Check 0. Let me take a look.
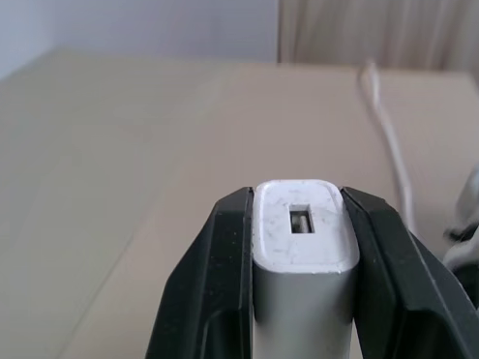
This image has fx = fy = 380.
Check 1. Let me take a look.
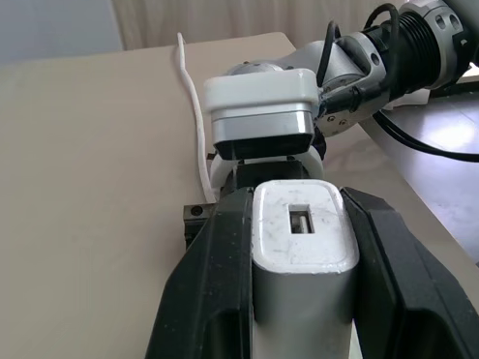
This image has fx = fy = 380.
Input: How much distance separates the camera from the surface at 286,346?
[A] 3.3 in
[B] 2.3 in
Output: A
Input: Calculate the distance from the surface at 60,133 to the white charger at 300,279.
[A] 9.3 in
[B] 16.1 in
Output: B
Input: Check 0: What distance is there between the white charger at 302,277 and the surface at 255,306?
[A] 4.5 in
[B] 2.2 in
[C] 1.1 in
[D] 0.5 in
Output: D
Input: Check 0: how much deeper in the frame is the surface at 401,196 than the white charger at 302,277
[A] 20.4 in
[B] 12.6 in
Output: B
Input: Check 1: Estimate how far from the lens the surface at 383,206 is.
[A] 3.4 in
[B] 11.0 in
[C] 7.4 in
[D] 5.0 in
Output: A
